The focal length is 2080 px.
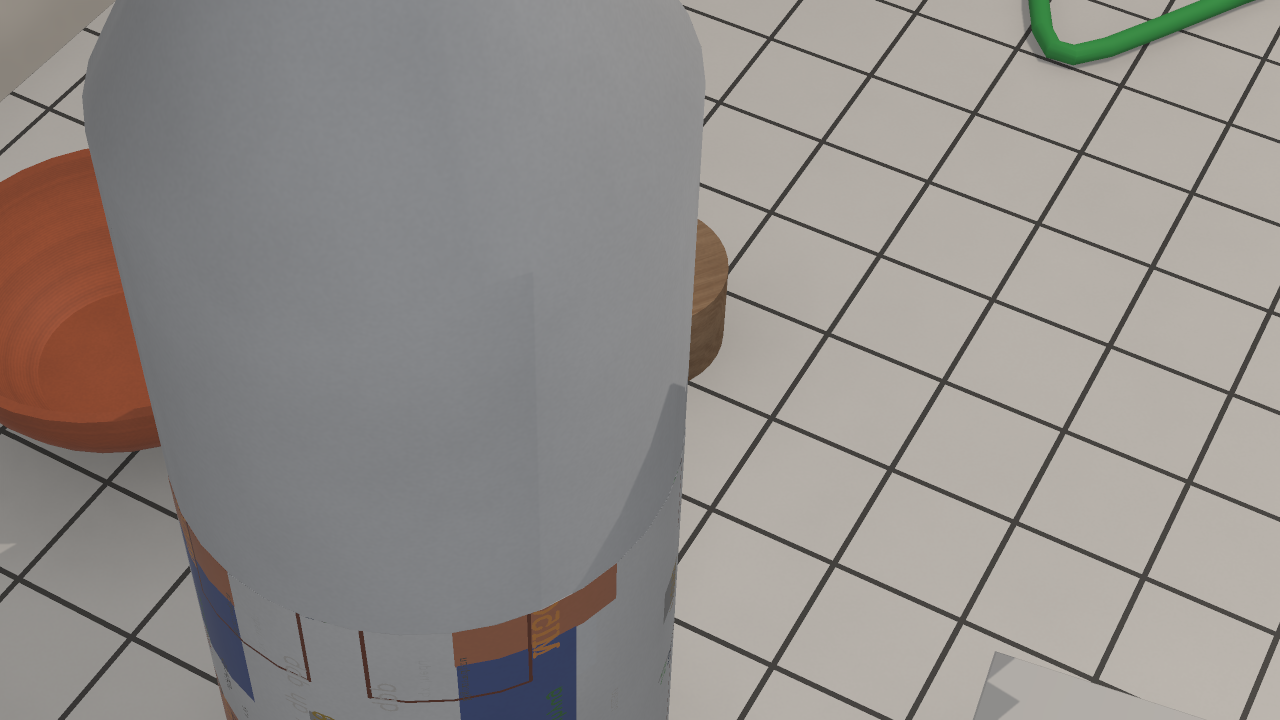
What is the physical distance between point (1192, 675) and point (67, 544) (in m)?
0.281

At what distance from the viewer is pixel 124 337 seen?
1.860 feet

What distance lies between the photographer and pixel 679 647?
20.06 inches

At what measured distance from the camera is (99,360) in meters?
0.561

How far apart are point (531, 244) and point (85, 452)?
30.7 cm

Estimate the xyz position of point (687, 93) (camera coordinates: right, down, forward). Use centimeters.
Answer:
(0.7, -3.7, 28.9)

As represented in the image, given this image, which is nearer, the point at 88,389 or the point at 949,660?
the point at 949,660

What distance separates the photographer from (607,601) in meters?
0.342

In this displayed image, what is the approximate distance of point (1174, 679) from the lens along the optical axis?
0.507 m

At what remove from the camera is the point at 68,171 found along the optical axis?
56.5 cm

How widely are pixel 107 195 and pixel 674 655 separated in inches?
10.06

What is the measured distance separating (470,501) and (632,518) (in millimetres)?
38

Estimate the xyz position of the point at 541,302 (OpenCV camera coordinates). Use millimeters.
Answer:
(-13, -8, 277)

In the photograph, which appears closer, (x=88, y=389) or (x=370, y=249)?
(x=370, y=249)

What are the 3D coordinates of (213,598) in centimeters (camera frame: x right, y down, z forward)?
(-7.1, 4.0, 34.8)

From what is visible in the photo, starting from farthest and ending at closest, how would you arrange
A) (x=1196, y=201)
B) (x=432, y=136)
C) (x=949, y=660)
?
1. (x=1196, y=201)
2. (x=949, y=660)
3. (x=432, y=136)

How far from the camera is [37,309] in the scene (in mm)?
567

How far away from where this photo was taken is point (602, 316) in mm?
288

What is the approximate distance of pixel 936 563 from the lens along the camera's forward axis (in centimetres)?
52.8

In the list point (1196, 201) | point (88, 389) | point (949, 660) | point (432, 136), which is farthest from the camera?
point (1196, 201)

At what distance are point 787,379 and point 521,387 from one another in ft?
0.935

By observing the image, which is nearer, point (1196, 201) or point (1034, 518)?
point (1034, 518)

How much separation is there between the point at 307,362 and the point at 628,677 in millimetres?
113
